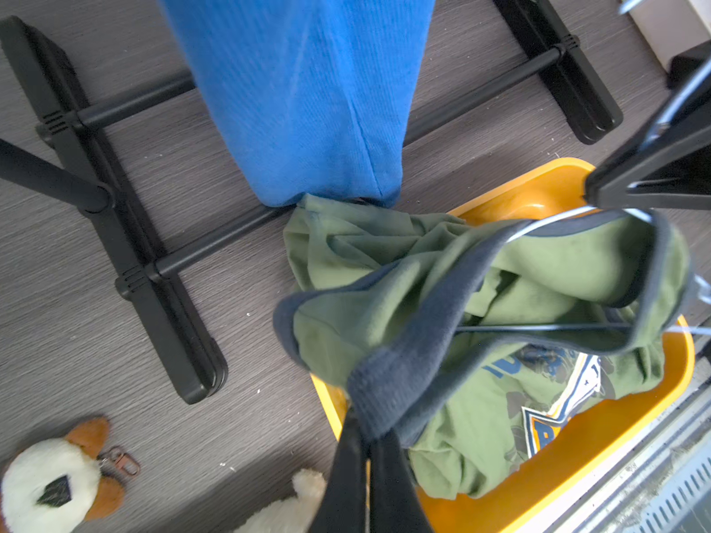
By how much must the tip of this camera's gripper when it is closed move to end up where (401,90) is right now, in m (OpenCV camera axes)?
(0.018, -0.123, 0.037)

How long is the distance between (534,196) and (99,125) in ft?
1.54

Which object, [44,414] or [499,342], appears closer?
[499,342]

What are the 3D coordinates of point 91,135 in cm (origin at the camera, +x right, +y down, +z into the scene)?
(-25.4, -11.9, 29.0)

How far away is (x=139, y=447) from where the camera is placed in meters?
0.29

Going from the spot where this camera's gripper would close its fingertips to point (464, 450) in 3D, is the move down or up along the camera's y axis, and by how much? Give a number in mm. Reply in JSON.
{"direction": "down", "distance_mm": 92}

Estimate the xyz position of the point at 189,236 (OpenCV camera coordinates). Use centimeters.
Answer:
(-17.1, -3.0, 31.4)

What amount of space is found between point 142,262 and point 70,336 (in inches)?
4.04

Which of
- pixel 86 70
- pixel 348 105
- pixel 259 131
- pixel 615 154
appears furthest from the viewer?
pixel 86 70

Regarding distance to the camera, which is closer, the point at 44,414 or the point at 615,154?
the point at 615,154

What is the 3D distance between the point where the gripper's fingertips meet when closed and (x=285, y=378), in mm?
232

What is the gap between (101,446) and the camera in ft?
0.91

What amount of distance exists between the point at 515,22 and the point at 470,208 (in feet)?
0.97

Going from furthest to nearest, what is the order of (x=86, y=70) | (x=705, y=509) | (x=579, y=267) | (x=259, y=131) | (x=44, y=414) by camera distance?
1. (x=705, y=509)
2. (x=86, y=70)
3. (x=44, y=414)
4. (x=579, y=267)
5. (x=259, y=131)

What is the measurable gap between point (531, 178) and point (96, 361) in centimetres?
45.2

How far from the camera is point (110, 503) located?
0.27 meters

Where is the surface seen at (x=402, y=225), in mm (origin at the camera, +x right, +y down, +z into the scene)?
(41, -33, 253)

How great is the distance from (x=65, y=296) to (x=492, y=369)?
0.39m

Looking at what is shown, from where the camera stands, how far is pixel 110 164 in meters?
0.29

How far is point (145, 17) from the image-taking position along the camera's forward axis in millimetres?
338

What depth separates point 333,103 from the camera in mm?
131

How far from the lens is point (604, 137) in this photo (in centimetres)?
39.5

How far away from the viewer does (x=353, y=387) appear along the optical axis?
0.279 feet

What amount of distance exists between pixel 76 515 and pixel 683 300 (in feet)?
1.59

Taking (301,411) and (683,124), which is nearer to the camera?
(683,124)

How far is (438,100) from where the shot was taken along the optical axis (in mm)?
369

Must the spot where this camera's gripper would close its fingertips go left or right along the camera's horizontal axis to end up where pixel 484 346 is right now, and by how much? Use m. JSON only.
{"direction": "right", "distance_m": 0.082}
